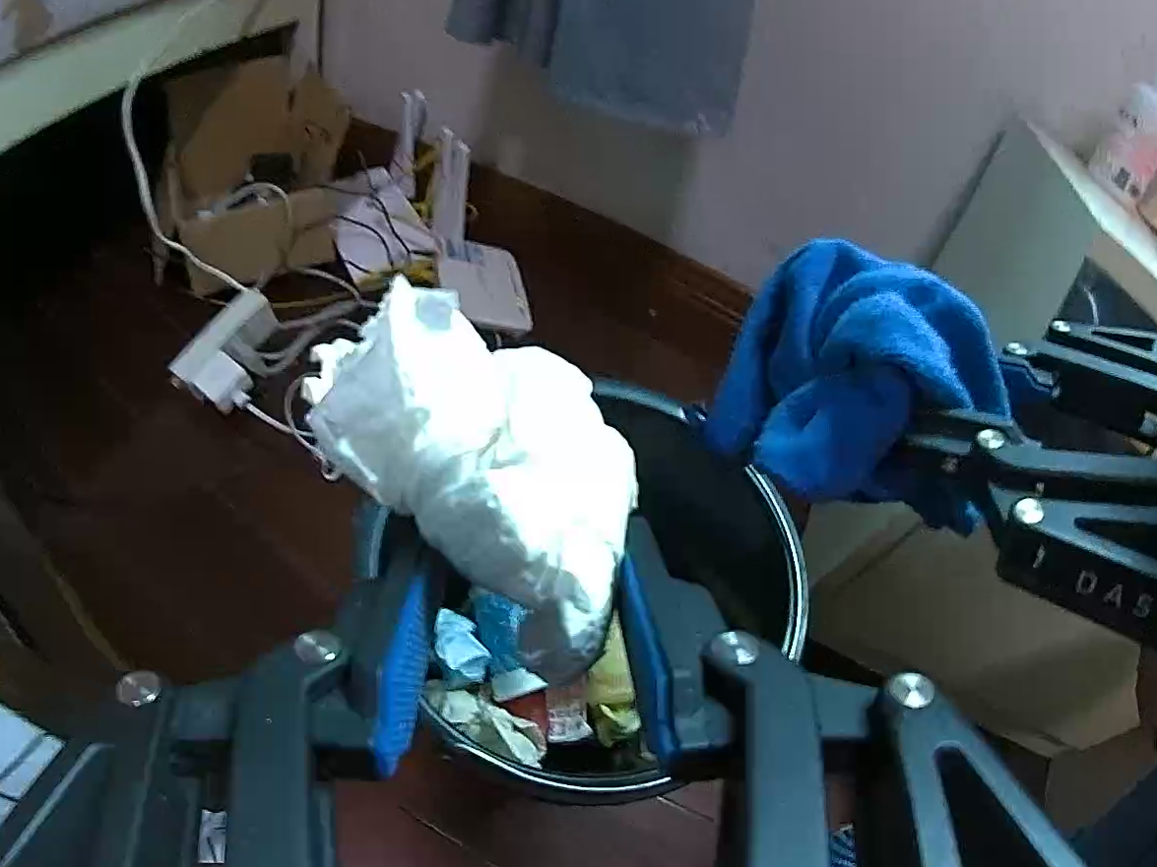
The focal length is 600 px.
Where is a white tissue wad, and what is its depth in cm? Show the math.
Location: (499, 450)
Opposite edges: (367, 323), (614, 581)
Apparent size = √((614 − 367)² + (581 − 323)²) = 357 px
Real size ≈ 6.3 cm
Depth = focal length × real size ÷ apparent size = 600 × 6.3 ÷ 357 = 10.6 cm
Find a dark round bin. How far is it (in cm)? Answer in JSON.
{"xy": [724, 526], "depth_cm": 36.7}
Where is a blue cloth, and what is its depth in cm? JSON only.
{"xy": [849, 339], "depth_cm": 14.6}
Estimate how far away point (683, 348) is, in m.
0.77
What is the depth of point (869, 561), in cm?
41.2
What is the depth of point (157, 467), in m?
0.54
